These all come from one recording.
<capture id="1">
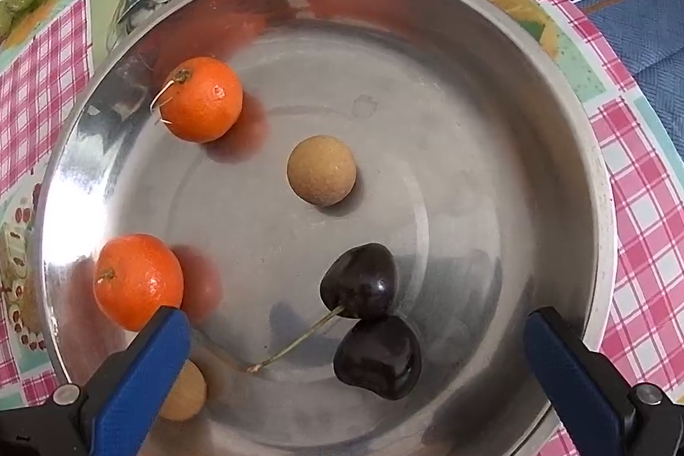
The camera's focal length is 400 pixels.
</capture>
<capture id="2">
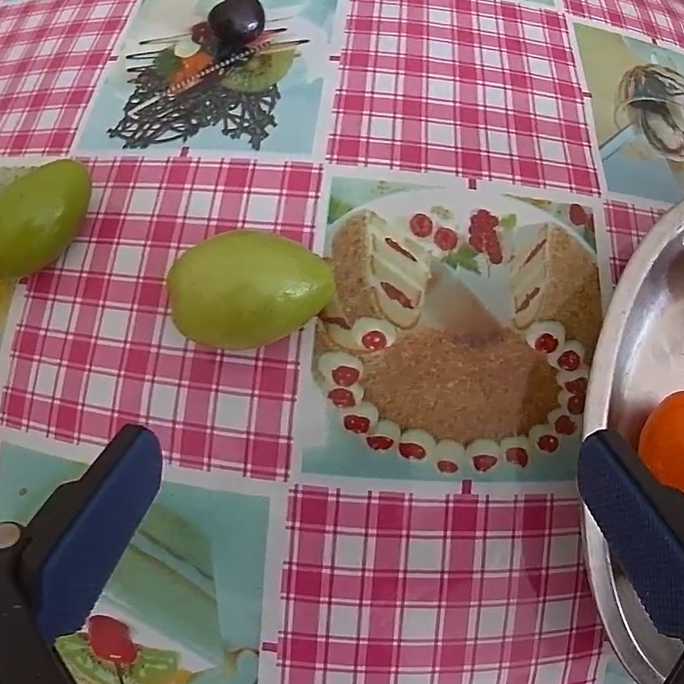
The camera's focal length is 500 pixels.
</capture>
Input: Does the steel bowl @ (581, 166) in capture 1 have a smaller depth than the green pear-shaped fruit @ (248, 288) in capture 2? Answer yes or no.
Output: Yes
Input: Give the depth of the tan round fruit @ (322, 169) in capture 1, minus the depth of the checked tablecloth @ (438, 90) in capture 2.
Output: -0.085 m
